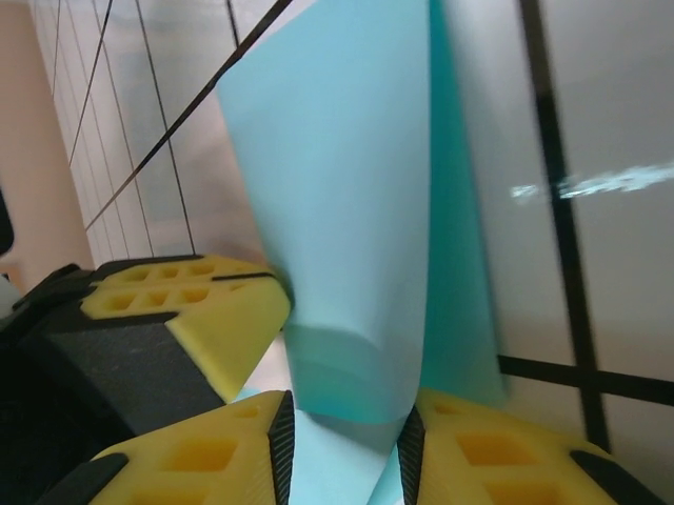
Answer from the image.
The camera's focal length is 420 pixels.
Guess how far the surface at <151, 435> is from the lens. Answer in millimeters. A rough figure will do.
70
How far from the camera would you say the surface at <515, 430> is, in millimeters? A rough figure will do.
69
how far is it the surface at <429, 357> to the surface at <151, 435>
Answer in millimeters. A rough figure will do.
63
Judge whether the surface at <429, 357> lies more than 200 millimetres away from the camera.
no
Estimate how far from the lens the surface at <441, 381> is. Answer in millimeters. A rough figure will do.
100
Tell me how far into the scene the surface at <105, 155> sits, measured from the camera. Answer in millimeters. A rough figure will do.
380
How far from the surface at <441, 381> is the surface at <105, 155>, in millimeters? A rough figure will do.
388
